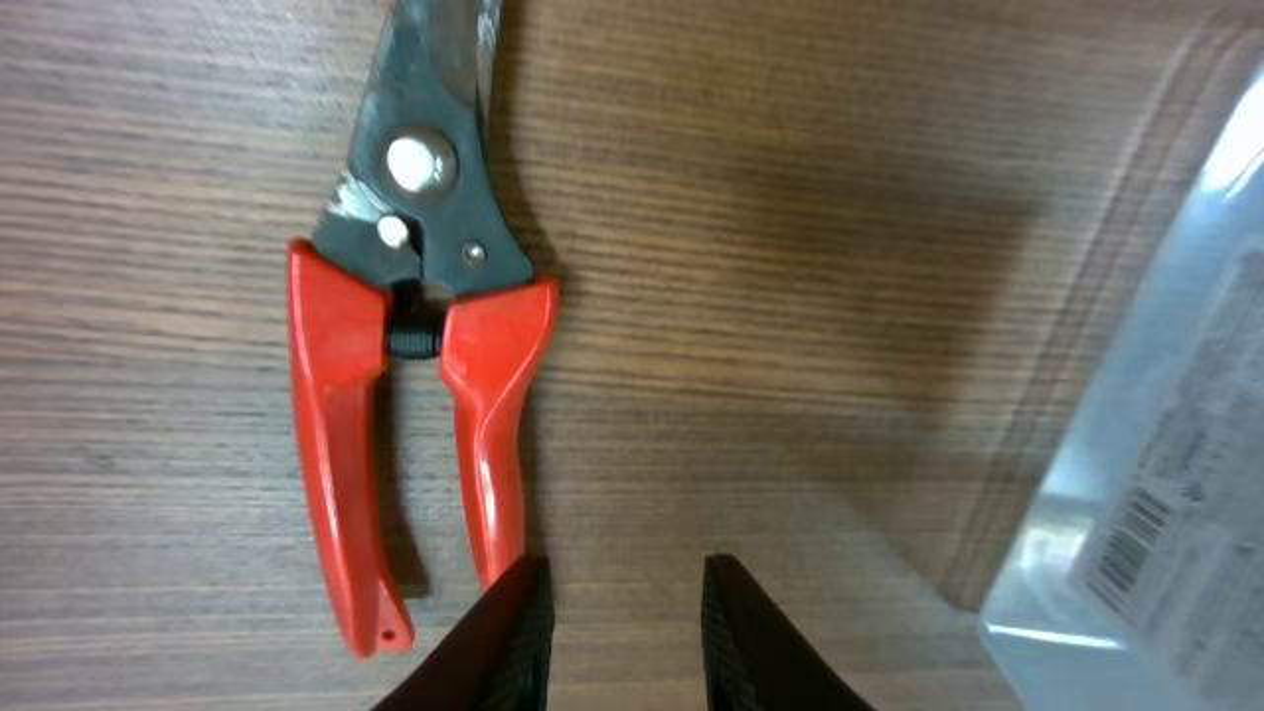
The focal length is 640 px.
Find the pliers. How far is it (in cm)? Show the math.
Pixel: (409, 230)
Edge pixels: (291, 328), (552, 328)
Size in the image = 552 - 291 = 261 px
True size ~ 4.9 cm
Distance = focal length * true size / size in the image = 640 * 4.9 / 261 = 12.0 cm
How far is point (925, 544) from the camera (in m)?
0.170
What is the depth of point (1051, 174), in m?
0.137
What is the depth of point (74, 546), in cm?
15.1
